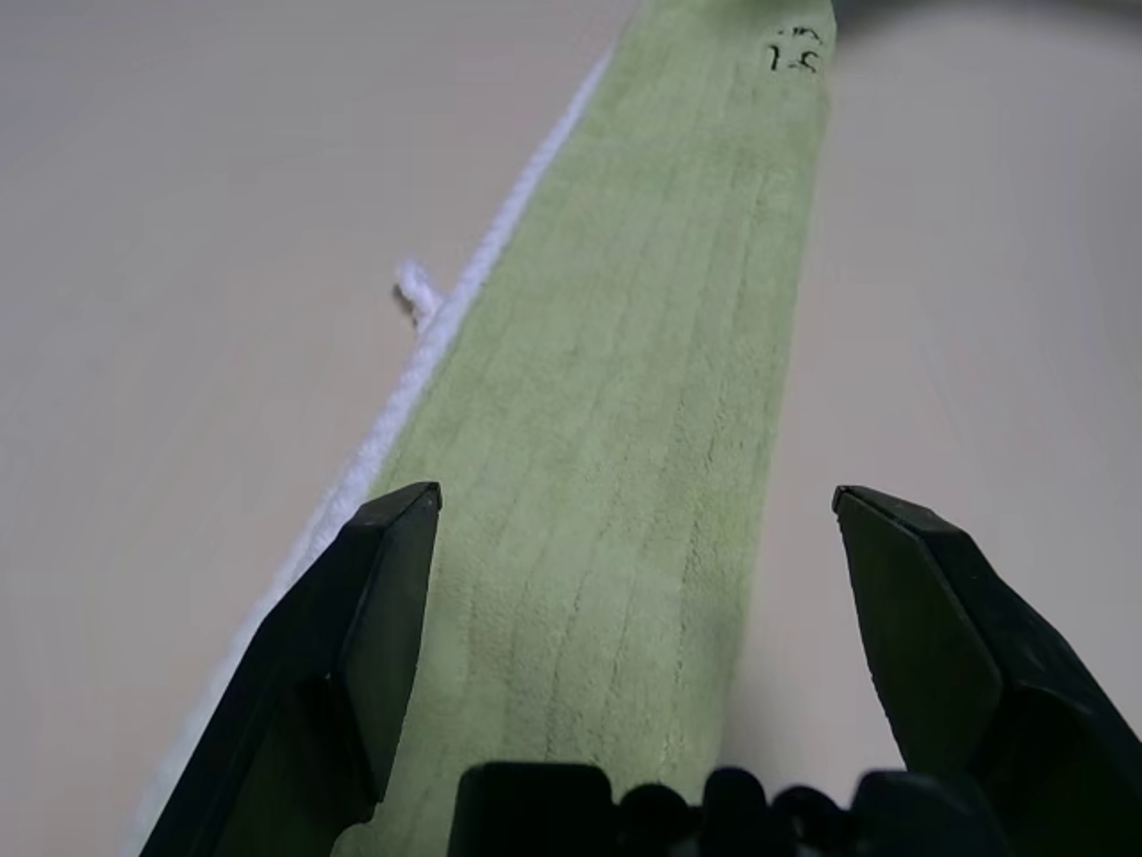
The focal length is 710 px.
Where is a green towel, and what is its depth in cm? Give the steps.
Location: (593, 427)
Opposite edges: (422, 399), (767, 457)
Span in the image = √((767 - 422)² + (457 - 399)²) = 350 px
Actual span ≈ 11.7 cm
Depth = focal length × actual span / span in the image = 710 × 11.7 / 350 = 23.7 cm
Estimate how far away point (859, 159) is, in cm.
31.6
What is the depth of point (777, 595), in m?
0.194
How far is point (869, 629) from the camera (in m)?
0.106
